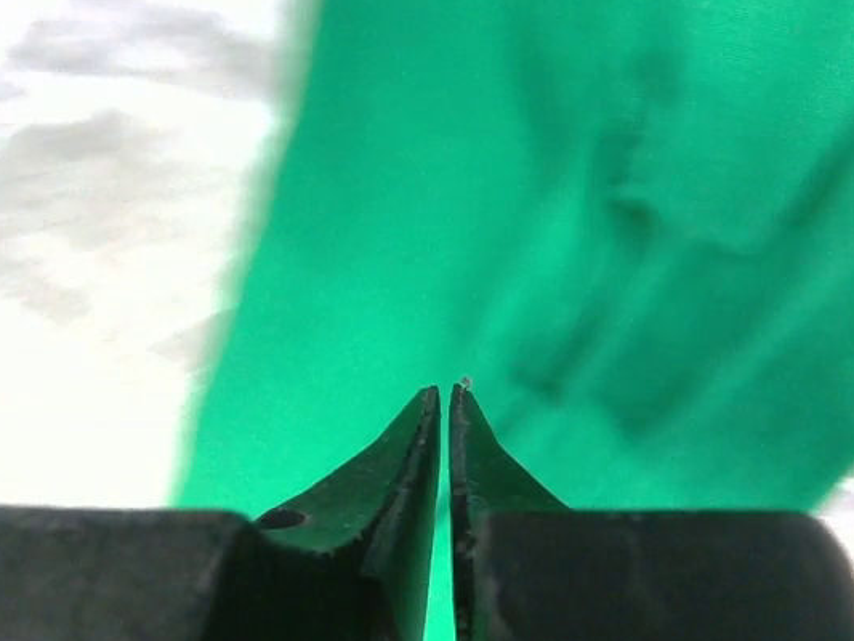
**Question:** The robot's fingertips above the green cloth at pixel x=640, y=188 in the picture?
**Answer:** no

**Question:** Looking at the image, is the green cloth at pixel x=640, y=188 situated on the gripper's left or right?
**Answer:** right

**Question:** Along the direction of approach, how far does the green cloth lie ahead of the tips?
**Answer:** 5.3 centimetres

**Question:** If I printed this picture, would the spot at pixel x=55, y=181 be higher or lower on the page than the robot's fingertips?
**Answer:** higher

